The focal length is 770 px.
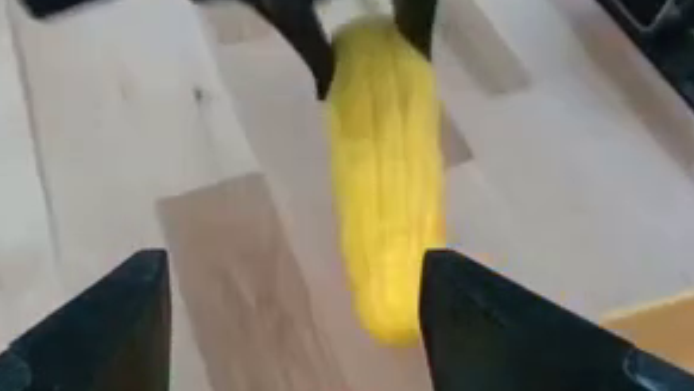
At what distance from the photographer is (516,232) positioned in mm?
318

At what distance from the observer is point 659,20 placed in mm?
354

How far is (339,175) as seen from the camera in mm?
243

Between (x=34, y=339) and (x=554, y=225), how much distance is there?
0.269 metres

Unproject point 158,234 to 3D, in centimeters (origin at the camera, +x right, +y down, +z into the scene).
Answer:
(-7.6, 1.6, 30.6)

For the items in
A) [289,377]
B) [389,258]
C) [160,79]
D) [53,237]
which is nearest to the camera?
[389,258]

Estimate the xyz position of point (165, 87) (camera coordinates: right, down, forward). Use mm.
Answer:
(-84, -50, 347)

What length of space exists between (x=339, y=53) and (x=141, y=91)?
4.98 inches

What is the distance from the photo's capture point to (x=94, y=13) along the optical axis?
370 mm

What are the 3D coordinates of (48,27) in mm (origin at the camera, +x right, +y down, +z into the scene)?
(-148, -84, 364)

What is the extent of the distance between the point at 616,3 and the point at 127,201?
243 millimetres

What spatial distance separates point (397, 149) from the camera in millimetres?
241

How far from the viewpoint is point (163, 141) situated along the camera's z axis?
0.331m

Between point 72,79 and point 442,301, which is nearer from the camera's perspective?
point 442,301

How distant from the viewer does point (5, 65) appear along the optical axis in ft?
1.144

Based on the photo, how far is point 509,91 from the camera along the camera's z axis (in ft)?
1.170

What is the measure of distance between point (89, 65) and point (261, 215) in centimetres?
11.8

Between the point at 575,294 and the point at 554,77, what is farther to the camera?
the point at 554,77

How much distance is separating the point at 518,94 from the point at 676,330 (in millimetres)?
131

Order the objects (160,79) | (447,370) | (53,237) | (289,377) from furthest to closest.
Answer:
(160,79) → (53,237) → (289,377) → (447,370)

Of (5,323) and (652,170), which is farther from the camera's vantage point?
(652,170)

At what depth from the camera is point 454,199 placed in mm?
324

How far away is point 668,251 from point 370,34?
0.148 metres
